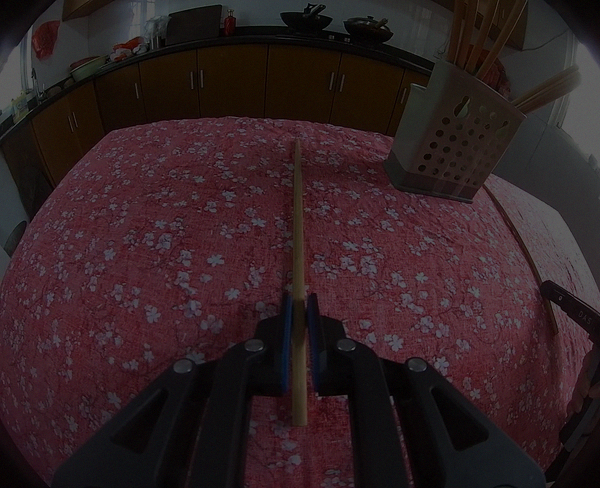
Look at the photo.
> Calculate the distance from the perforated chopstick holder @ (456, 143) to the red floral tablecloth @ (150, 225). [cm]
28.3 centimetres.
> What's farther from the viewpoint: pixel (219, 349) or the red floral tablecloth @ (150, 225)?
The red floral tablecloth @ (150, 225).
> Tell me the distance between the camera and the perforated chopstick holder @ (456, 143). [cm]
17.0 centimetres.
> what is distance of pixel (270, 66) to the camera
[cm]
91.7 centimetres.
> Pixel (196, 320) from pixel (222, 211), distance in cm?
8.8 centimetres.
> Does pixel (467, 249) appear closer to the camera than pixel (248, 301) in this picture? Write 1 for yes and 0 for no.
0
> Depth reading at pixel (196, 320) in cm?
11.5 centimetres.
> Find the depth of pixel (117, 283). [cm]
11.9 centimetres.
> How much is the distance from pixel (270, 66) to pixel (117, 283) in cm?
123.8 centimetres.
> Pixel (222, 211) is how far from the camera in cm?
17.0 centimetres.
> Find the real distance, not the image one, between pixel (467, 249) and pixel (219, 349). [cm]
22.1 centimetres.
